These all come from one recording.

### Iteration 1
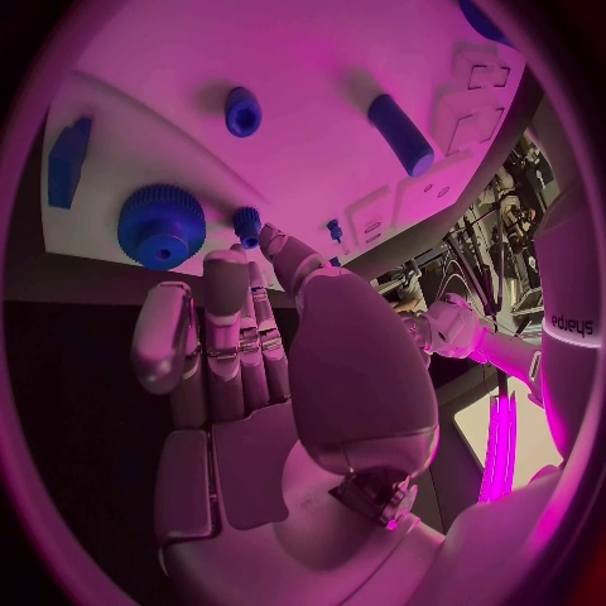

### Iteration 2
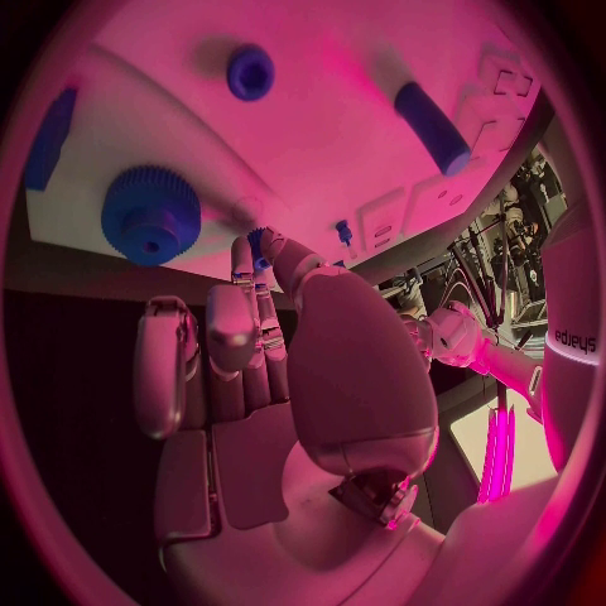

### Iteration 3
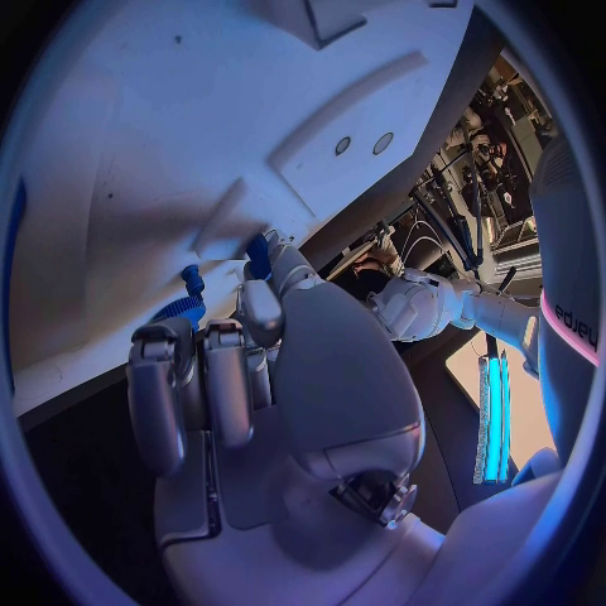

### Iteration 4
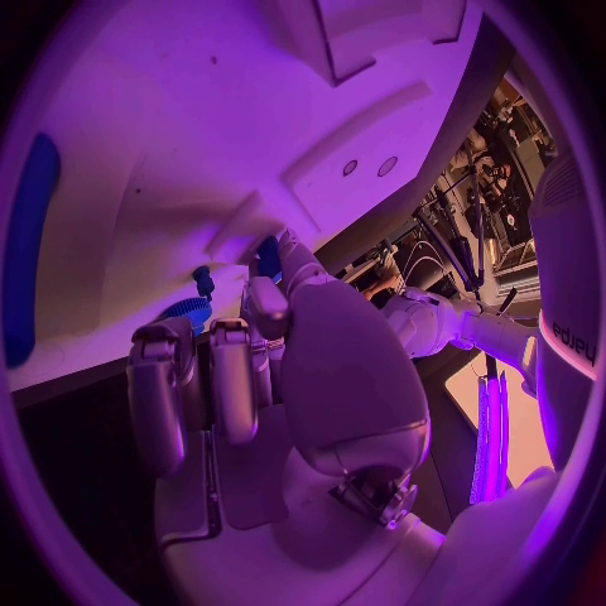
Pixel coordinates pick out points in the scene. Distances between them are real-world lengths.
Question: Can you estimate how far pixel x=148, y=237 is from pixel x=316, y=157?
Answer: 0.098 metres

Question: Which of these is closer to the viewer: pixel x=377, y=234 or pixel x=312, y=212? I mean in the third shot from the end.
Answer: Pixel x=312, y=212

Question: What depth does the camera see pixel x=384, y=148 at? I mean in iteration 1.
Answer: 0.103 metres

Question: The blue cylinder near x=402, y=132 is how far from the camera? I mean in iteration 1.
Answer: 0.055 metres

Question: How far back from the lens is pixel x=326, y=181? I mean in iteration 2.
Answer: 0.109 metres

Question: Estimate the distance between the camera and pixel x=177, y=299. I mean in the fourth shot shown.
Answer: 0.131 metres

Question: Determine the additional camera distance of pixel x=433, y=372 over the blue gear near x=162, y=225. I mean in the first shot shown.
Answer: 2.235 metres

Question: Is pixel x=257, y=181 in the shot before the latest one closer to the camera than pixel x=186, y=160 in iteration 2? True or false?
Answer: False

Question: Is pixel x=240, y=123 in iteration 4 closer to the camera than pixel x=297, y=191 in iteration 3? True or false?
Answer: True

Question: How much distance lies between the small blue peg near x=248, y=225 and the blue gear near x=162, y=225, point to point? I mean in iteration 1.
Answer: 0.062 metres

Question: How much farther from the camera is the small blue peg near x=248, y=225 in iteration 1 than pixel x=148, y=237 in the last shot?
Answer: 0.054 metres

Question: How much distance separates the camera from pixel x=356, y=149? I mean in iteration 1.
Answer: 0.099 metres

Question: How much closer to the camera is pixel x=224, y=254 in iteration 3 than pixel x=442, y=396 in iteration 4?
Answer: 1.469 metres

